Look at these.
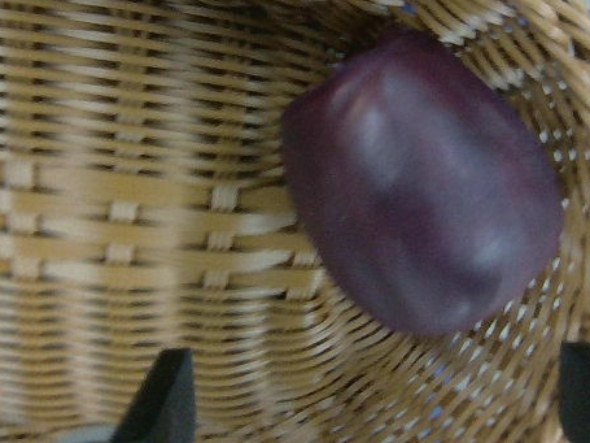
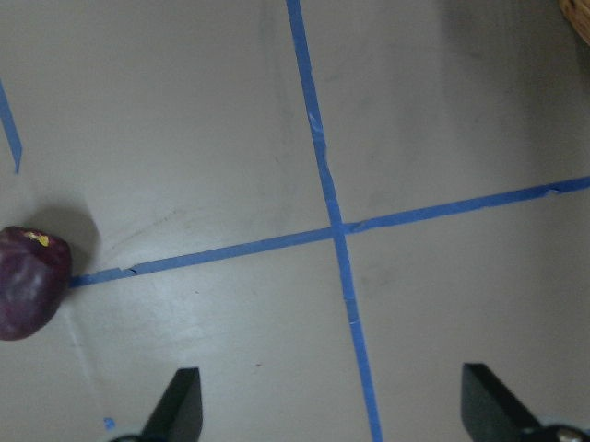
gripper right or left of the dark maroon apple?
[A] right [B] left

[A]

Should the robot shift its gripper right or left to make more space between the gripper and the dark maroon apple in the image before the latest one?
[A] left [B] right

[A]

